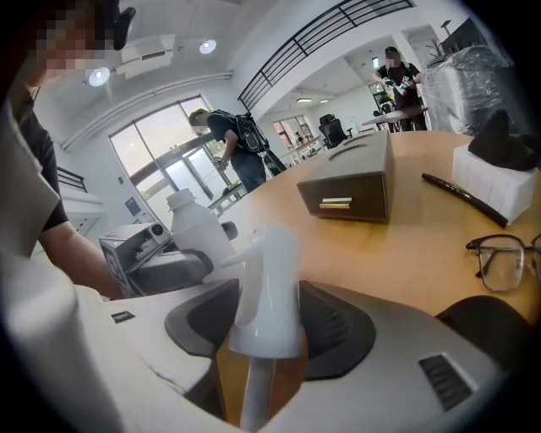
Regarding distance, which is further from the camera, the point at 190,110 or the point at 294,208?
the point at 190,110

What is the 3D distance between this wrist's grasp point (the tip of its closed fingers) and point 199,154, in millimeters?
6548

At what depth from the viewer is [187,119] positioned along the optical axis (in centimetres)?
450.6

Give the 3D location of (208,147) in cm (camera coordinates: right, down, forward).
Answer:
(-287.3, -320.7, 529.5)

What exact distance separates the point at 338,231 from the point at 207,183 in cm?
614.4

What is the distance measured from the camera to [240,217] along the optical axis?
54.7cm

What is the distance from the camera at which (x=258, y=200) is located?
612 mm

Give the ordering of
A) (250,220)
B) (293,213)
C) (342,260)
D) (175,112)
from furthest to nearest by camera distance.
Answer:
(175,112), (250,220), (293,213), (342,260)

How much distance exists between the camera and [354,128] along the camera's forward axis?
7352 millimetres

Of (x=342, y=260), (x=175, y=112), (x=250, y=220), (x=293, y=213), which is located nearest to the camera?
(x=342, y=260)

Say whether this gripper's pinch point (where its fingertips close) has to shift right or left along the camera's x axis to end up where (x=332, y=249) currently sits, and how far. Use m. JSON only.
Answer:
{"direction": "right", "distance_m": 0.101}

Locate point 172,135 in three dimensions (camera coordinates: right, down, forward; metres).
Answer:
(-4.204, -3.449, 4.197)

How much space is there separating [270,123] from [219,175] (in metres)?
4.641

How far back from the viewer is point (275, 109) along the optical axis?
539.8cm

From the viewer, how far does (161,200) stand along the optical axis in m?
4.206

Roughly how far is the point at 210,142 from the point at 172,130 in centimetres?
184.1

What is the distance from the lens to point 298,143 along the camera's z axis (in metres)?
3.127

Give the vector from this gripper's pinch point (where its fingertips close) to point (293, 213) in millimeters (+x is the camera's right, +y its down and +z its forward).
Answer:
(72, -58, 225)

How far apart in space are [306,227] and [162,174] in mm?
6117

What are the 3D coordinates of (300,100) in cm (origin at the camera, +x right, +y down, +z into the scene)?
(161.1, -591.4, 513.8)

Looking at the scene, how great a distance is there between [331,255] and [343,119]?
11.456 metres

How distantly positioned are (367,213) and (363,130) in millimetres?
11330

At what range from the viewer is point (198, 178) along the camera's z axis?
5122 mm

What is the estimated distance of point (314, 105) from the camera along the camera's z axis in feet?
24.724

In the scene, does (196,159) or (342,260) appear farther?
(196,159)
